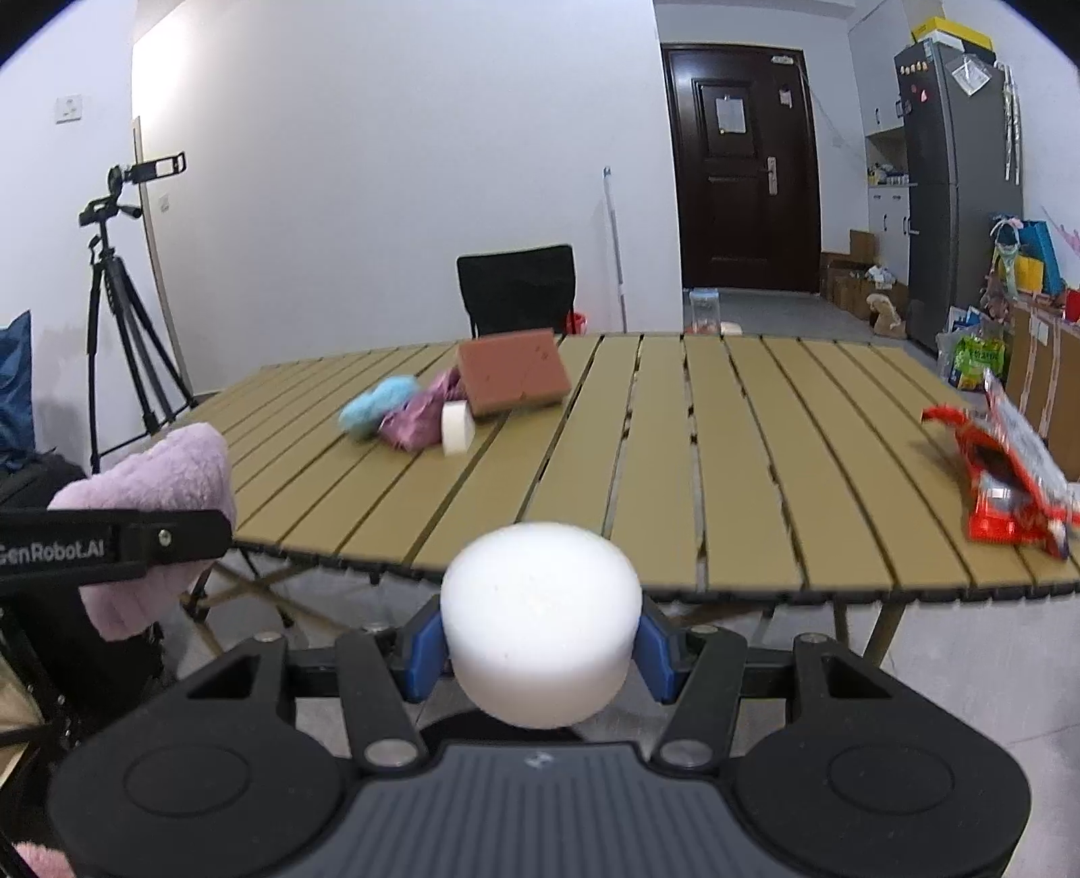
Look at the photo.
Question: Left or right: which way does the fluffy lilac cloth near <185, 471> travel to reach the round white foam puff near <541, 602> in this shot?
Answer: right

Question: is the round white foam puff down or up from the fluffy blue plush toy in the frame
Answer: down

Question: The round white foam puff is where the fluffy blue plush toy has to end up. Which way does it move, left or right?
Answer: right

Question: Does moving the fluffy blue plush toy to where the fluffy lilac cloth near <185, 471> is mean moving it farther from the camera or closer to the camera?
Answer: closer

Question: Is the round white foam puff narrow enough to fit between fingers with a 3 cm opening?
Answer: no

Question: When the fluffy blue plush toy is the comparison point, does the round white foam puff sit farther from the camera or closer to it?
Answer: closer

